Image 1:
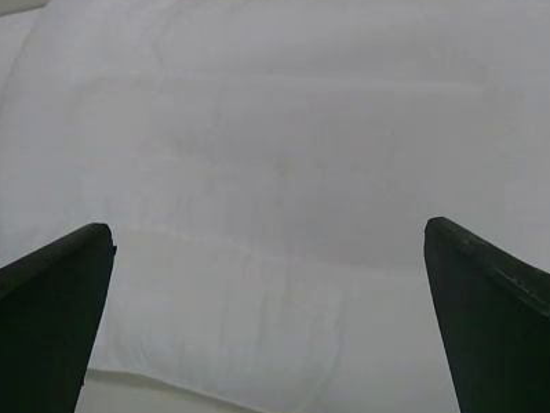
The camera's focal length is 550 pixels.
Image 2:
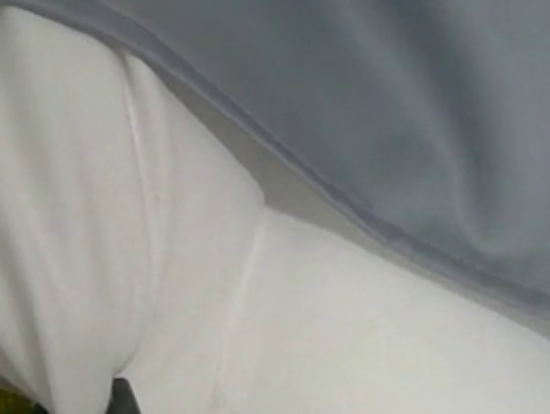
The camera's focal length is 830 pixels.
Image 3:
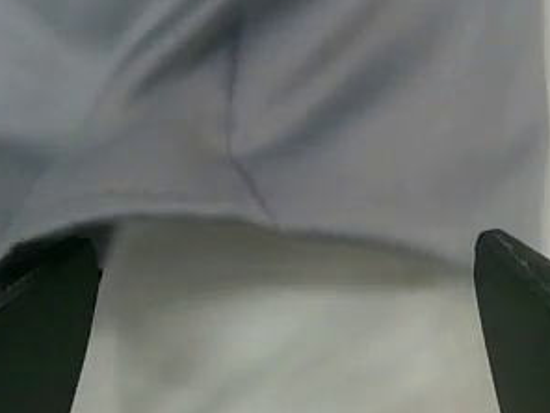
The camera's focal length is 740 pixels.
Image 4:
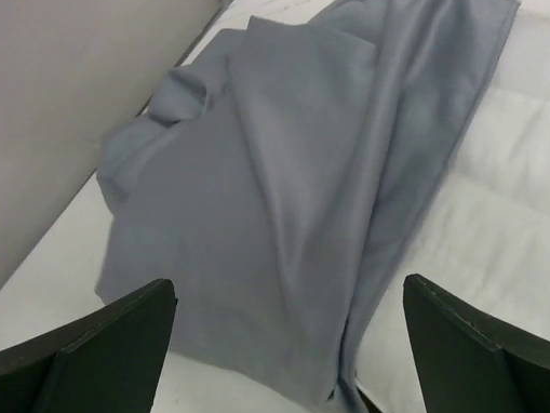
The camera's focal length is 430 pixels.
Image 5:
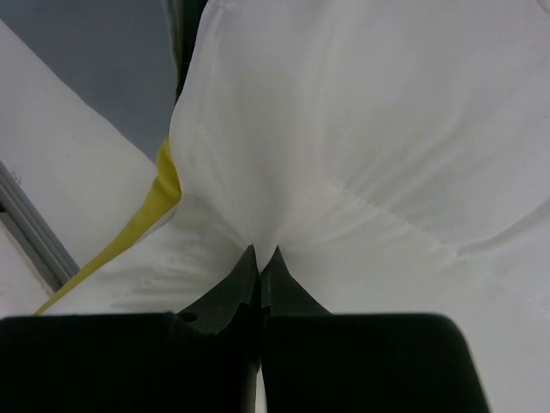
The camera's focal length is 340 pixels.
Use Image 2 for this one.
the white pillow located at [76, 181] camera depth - 13.1 centimeters
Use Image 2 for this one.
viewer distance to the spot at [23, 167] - 12.8 centimeters
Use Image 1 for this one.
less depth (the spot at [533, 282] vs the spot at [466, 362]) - the spot at [533, 282]
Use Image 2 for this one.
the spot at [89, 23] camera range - 14.5 centimeters
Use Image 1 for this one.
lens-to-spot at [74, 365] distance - 12.6 centimeters
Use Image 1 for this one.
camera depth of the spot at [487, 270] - 10.3 centimeters
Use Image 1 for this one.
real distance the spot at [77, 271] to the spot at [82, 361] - 2.2 centimeters
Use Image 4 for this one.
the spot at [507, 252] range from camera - 25.4 centimeters
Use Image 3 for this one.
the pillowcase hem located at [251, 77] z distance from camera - 25.2 centimeters
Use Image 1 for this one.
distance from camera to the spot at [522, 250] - 32.7 centimeters
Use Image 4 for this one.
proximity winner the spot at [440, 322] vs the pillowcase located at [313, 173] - the spot at [440, 322]
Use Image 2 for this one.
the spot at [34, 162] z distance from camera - 12.9 centimeters
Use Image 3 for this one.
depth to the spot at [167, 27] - 25.0 centimeters
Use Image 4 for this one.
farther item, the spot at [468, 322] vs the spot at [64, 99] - the spot at [64, 99]
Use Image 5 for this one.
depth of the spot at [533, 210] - 22.5 centimeters
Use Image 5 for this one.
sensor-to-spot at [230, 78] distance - 18.3 centimeters
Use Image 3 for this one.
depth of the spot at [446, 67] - 24.8 centimeters
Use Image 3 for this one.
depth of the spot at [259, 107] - 25.0 centimeters
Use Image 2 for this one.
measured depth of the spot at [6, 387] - 12.4 centimeters
